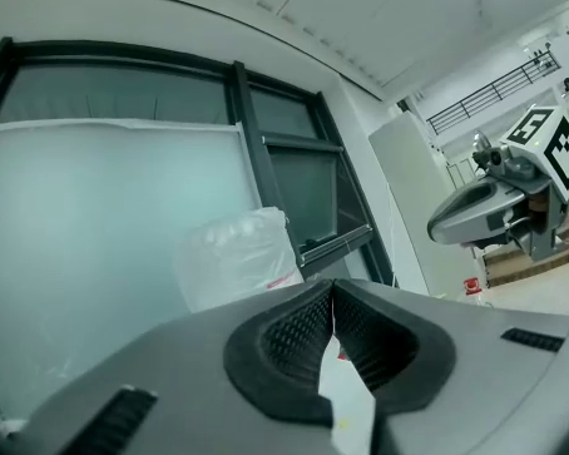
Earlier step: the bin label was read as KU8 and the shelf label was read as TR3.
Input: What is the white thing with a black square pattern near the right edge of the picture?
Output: It is a white block printed with black square fiducial markers, mounted on a grey gripper device.
Input: At what distance from the camera does the point at x=167, y=238 appear? Reply in plain English.
Output: The point at x=167, y=238 has a depth from the camera of 841 millimeters.
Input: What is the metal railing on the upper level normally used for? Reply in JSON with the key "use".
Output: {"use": "keeping people from falling off the raised level"}
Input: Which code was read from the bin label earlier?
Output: The bin label was read as KU8.
Input: What depth does the camera see the point at pixel x=236, y=253 at? Reply in plain English.
Output: Looking through the camera, the point at pixel x=236, y=253 is about 366 millimeters away.
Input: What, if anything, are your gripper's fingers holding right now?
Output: Nothing that can be seen.
